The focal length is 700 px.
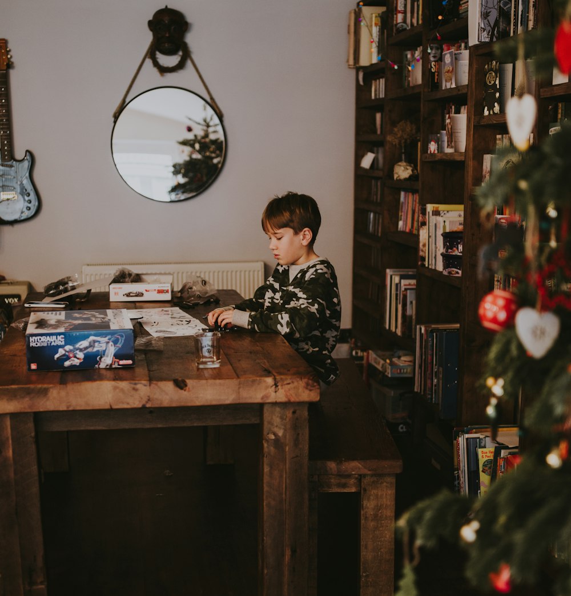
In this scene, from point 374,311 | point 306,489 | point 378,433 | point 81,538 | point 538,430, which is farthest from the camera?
point 374,311

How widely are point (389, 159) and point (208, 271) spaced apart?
132 centimetres

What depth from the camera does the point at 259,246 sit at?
14.8 ft

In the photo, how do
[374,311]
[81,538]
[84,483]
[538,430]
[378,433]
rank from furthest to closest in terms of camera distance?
[374,311] → [84,483] → [81,538] → [378,433] → [538,430]

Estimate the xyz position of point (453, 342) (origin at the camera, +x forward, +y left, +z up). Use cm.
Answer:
(293, -70, -19)

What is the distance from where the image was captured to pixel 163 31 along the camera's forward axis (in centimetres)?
409

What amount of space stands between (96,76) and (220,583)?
3.15 metres

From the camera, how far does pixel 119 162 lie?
4.24 meters

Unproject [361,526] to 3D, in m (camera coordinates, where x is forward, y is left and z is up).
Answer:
(1.80, -0.19, -0.59)

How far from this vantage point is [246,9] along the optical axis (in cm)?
426

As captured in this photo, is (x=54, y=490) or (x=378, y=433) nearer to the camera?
(x=378, y=433)

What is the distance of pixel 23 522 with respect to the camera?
160 cm

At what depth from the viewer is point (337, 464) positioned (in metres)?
1.77

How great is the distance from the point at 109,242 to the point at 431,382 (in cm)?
229

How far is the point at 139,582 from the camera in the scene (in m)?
2.10

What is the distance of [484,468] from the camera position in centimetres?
243

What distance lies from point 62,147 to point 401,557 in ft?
10.3

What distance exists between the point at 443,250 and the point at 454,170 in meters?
0.46

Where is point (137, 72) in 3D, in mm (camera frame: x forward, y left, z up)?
(4180, 885, 1352)

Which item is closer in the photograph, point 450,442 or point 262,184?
point 450,442

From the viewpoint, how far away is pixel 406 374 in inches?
137

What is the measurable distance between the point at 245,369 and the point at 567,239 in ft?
3.05

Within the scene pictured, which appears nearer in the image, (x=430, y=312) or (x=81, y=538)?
(x=81, y=538)
